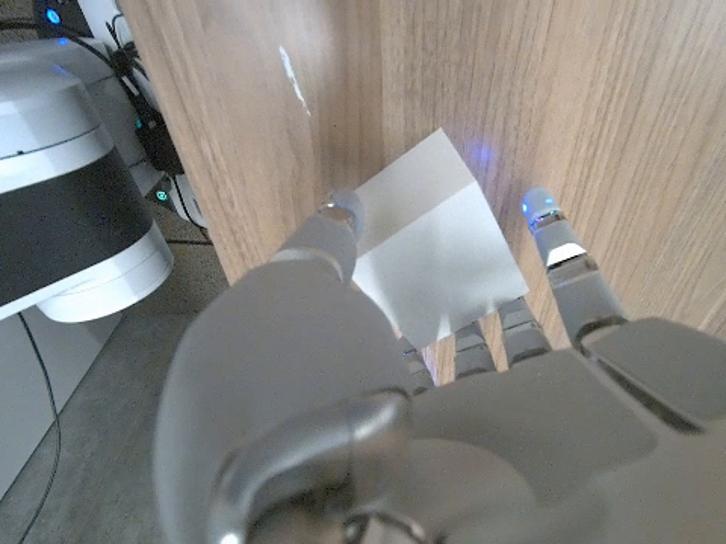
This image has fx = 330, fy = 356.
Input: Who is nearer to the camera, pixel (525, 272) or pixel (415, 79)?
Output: pixel (415, 79)
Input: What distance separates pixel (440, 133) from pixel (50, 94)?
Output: approximately 0.402 meters
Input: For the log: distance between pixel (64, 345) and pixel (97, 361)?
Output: approximately 0.122 meters
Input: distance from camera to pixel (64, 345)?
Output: approximately 1.146 meters
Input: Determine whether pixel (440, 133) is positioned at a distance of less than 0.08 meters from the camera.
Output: no
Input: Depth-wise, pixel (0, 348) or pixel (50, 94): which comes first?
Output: pixel (50, 94)
